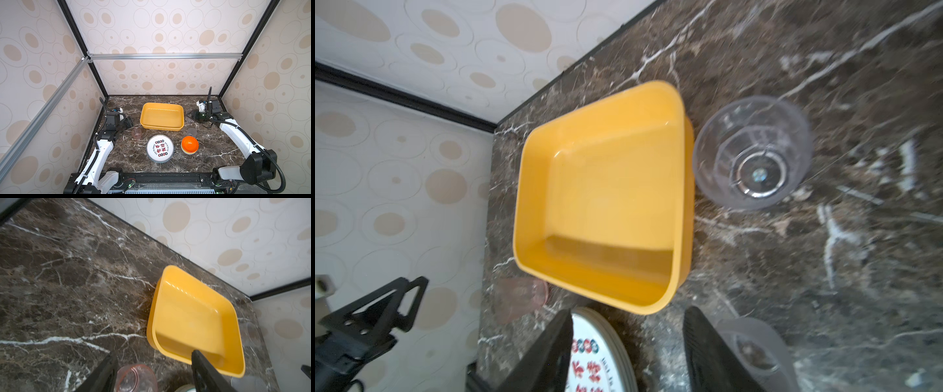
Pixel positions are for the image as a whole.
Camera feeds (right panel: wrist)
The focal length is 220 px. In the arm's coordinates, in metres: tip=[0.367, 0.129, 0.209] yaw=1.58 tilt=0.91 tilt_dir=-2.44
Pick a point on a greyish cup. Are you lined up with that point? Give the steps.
Greyish cup: at (753, 348)
Spot straight below the gripper: (739, 269)
Offset right in the picture: about 0.005 m
Offset up in the picture: about -0.075 m
Picture right, in the arm's axes = (cos(yaw), sin(yaw)) = (cos(1.58), sin(1.58)) = (-0.009, 1.000)
Picture up, in the arm's axes = (-sin(yaw), cos(yaw)) = (-1.000, -0.009)
Move = offset right * picture right + offset up * picture up = 0.005 * (-0.009, 1.000) + (-0.075) * (-1.000, -0.009) = (0.075, 0.006) m
New position = tip + move = (0.367, 0.129) + (0.075, 0.006) = (0.442, 0.135) m
Length of the move = sqrt(0.075^2 + 0.006^2) = 0.075 m
Lined up (within 0.02 m)? 0.075 >= 0.02, so no
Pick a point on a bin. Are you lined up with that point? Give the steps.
Bin: at (604, 203)
Spot straight below the gripper: (739, 269)
Offset right in the picture: about -0.203 m
Offset up in the picture: about 0.088 m
Picture right, in the arm's axes = (cos(yaw), sin(yaw)) = (cos(1.58), sin(1.58)) = (-0.009, 1.000)
Picture up, in the arm's axes = (-sin(yaw), cos(yaw)) = (-1.000, -0.009)
Move = offset right * picture right + offset up * picture up = -0.203 * (-0.009, 1.000) + 0.088 * (-1.000, -0.009) = (-0.086, -0.204) m
New position = tip + move = (0.367, 0.129) + (-0.086, -0.204) = (0.281, -0.075) m
Length of the move = sqrt((-0.086)^2 + (-0.204)^2) = 0.221 m
Lined up (within 0.02 m)? 0.221 >= 0.02, so no
